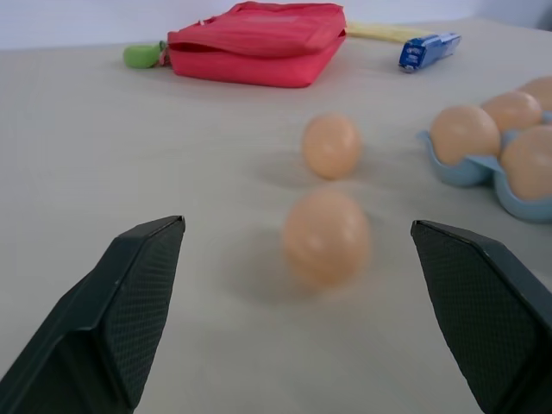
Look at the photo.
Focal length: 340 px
### Say the depth of the spot at pixel 480,110. In centimetres, please. Round it. Just the number.
20

### Say the depth of the spot at pixel 293,228. In centimetres, please. Round it. Just the number.
14

### Say the depth of the spot at pixel 444,124. In centimetres, please. Round it. Just the number.
21

### Say the depth of the spot at pixel 306,78. In centimetres, please. Round it. Just the number.
37

### Say the depth of the spot at pixel 352,268. In centimetres, please. Round it. Just the number.
14

### Say the depth of the spot at pixel 348,279. In centimetres, please. Round it. Just the number.
14

